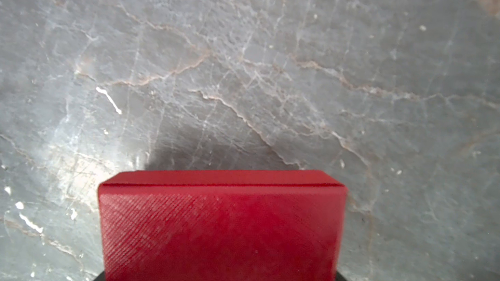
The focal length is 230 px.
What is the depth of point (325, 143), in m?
0.110
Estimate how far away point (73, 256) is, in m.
0.120
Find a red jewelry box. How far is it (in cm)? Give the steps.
Pixel: (222, 244)
Edge pixels: (104, 262), (336, 262)
Apparent span = 336 - 104 = 232 px
Real span ≈ 7.6 cm
Distance = focal length * real span / apparent span = 230 * 7.6 / 232 = 7.5 cm
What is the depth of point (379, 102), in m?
0.107
